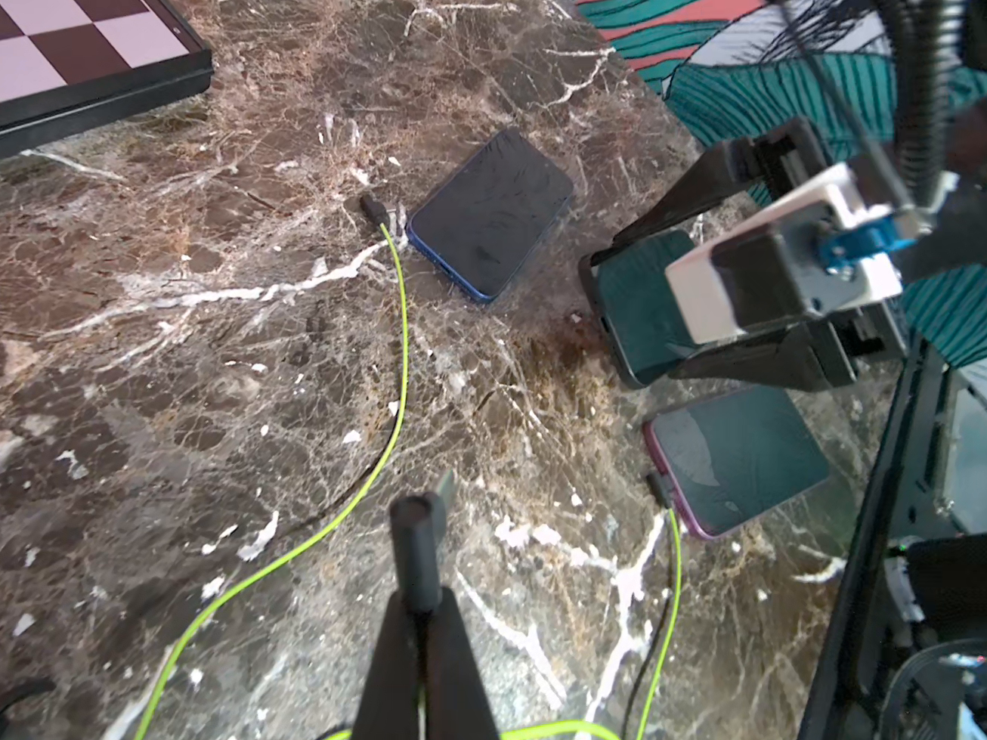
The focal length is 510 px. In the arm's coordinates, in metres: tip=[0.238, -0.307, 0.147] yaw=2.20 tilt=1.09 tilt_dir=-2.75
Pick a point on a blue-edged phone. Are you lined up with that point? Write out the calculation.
Blue-edged phone: pixel (487, 215)
Where the gripper would land, going straight down: (288, 645)
Error right in the picture: about 0.098 m
Error up in the picture: about 0.233 m
Picture right, in the arm's axes = (cos(yaw), sin(yaw)) = (cos(2.20), sin(2.20)) = (-0.589, 0.808)
Picture up, in the arm's axes = (-sin(yaw), cos(yaw)) = (-0.808, -0.589)
Move = error right * picture right + error up * picture up = 0.098 * (-0.589, 0.808) + 0.233 * (-0.808, -0.589) = (-0.246, -0.058) m
Goal = tip + move = (0.238, -0.307) + (-0.246, -0.058) = (-0.008, -0.365) m
Length of the move = sqrt((-0.246)^2 + (-0.058)^2) = 0.253 m
Lined up (within 0.02 m)? 0.253 >= 0.02, so no
